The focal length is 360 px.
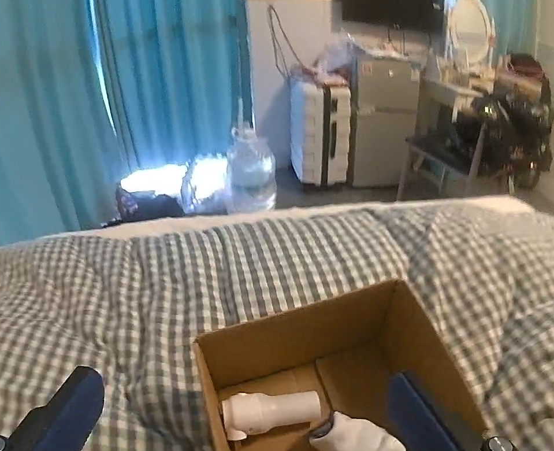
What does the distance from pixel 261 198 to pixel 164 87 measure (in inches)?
40.77

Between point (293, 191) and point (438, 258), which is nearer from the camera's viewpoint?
point (438, 258)

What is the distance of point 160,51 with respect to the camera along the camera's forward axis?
194.2 cm

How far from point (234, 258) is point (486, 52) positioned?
2589 millimetres

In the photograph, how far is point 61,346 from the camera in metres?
0.37

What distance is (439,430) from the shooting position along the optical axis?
7.5 cm

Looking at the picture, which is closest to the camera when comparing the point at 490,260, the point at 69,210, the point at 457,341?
the point at 457,341

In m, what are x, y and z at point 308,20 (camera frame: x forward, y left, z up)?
(1.954, -0.217, 1.281)

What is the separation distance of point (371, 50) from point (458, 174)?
2.943 ft

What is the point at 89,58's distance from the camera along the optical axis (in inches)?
67.93

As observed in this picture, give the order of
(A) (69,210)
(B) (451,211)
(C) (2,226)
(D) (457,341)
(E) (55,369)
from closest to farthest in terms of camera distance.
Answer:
(E) (55,369) → (D) (457,341) → (B) (451,211) → (C) (2,226) → (A) (69,210)

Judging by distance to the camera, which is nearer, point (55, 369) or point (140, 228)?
point (55, 369)

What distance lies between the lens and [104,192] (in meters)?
1.80

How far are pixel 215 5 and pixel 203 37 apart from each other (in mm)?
227

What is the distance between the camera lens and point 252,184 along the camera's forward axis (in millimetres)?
1722

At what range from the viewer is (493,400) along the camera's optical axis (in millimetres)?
307

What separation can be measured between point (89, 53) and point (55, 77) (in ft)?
1.89

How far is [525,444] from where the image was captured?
9.62 inches

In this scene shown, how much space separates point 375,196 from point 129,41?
69.88 inches

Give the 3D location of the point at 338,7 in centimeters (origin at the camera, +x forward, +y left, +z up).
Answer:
(192.4, -41.2, 137.9)

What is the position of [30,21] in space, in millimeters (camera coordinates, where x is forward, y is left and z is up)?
(1028, 966, 890)

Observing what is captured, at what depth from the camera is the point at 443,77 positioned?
200.3 cm

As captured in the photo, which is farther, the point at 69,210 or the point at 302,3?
the point at 302,3
